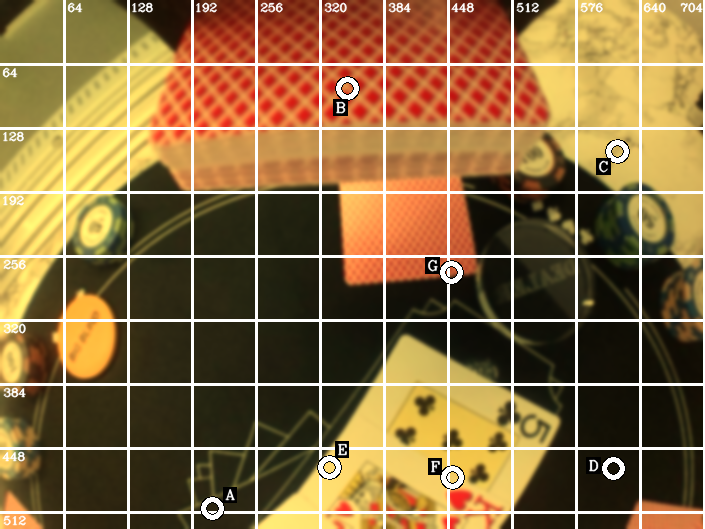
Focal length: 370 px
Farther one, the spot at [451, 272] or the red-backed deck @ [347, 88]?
spot at [451, 272]
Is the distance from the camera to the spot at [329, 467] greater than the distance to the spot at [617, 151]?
no
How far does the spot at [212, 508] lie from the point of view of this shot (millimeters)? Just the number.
144
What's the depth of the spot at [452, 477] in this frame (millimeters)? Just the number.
140
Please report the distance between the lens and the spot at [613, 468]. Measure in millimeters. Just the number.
130
